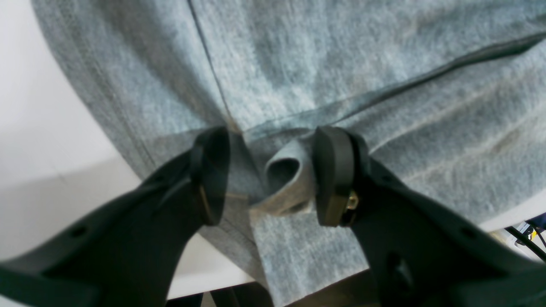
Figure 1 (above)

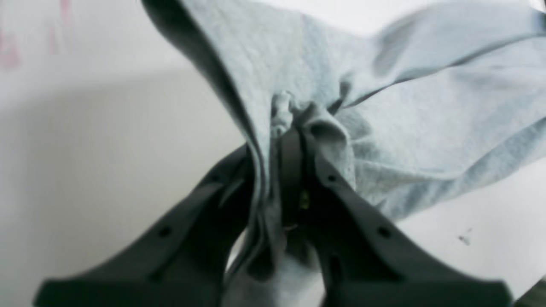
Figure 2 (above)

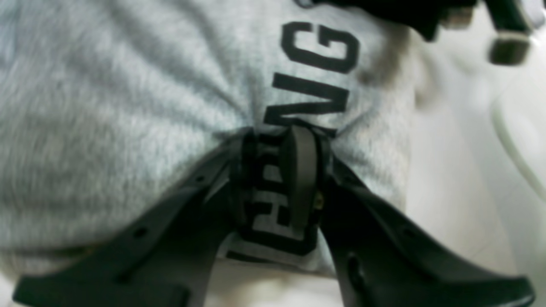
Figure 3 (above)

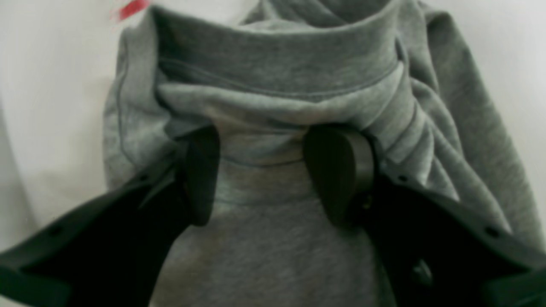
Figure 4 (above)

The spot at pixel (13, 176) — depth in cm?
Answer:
19.3cm
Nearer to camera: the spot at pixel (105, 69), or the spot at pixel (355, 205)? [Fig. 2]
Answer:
The spot at pixel (355, 205)
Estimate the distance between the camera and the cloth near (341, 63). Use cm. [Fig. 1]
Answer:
10.3cm
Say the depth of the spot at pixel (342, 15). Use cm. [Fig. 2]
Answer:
22.0cm
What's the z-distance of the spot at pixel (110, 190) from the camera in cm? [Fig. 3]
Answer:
10.2cm
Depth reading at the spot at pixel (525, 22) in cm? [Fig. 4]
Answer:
10.0cm
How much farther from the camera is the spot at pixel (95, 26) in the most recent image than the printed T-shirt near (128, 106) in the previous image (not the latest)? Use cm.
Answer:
4.5cm
